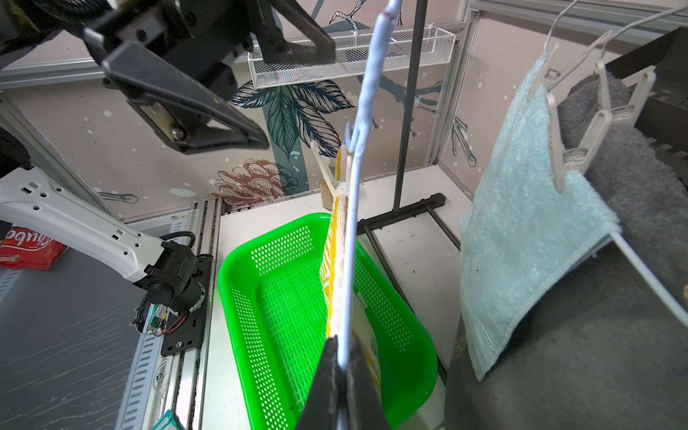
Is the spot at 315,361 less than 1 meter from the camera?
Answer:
yes
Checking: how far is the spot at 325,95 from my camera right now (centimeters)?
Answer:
about 64.8 centimeters
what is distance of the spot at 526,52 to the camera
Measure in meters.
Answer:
about 0.511 meters
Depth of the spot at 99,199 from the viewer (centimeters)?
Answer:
about 65.1 centimeters
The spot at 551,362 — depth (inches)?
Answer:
about 7.6 inches
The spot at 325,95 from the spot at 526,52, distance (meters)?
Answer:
about 0.457 meters
